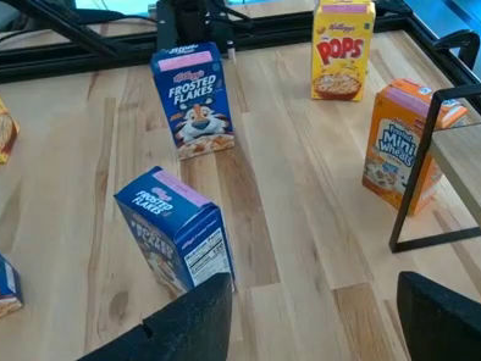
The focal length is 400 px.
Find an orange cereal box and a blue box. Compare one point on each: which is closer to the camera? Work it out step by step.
Orange cereal box: pixel (403, 99), depth ~ 35.8 cm
Blue box: pixel (186, 66), depth ~ 41.2 cm
Compare the depths: 35.8 < 41.2
Answer: orange cereal box
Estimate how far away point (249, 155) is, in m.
0.502
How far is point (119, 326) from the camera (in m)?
0.359
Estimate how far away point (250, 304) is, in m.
0.370
